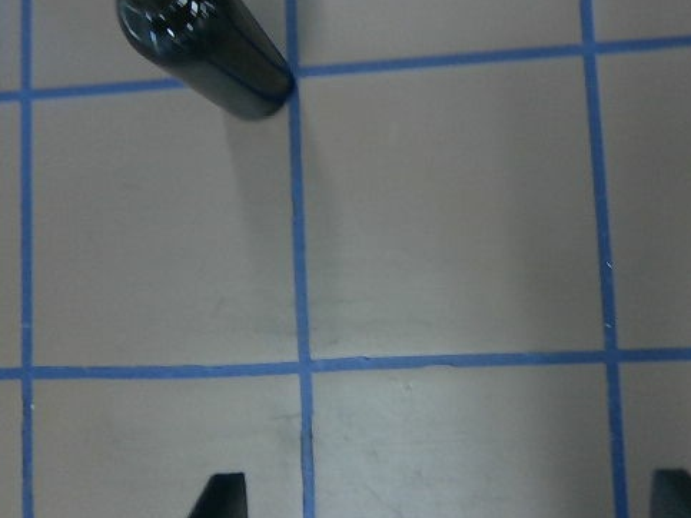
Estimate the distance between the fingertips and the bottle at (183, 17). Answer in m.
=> 0.310
